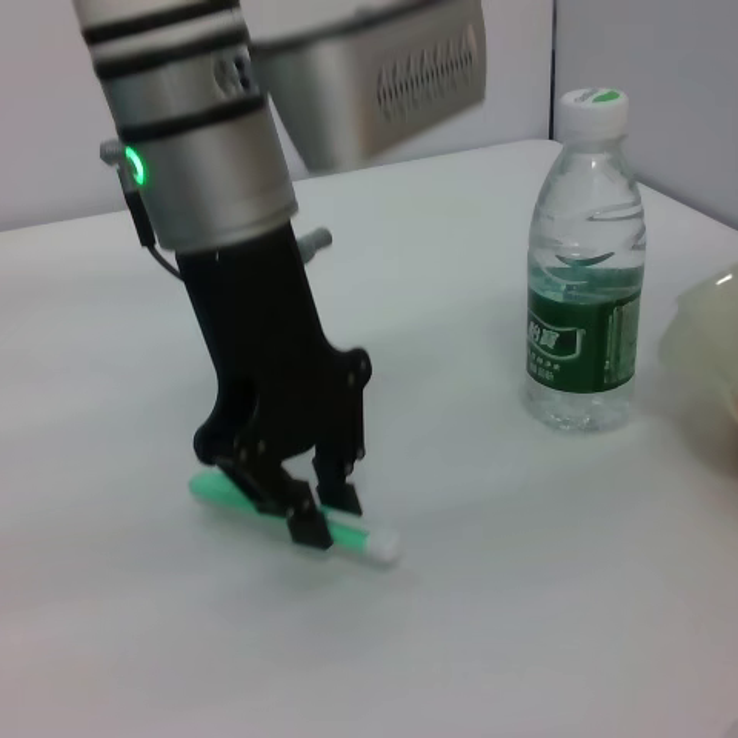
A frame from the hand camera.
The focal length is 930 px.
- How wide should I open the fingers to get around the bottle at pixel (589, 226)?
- 5.7 centimeters
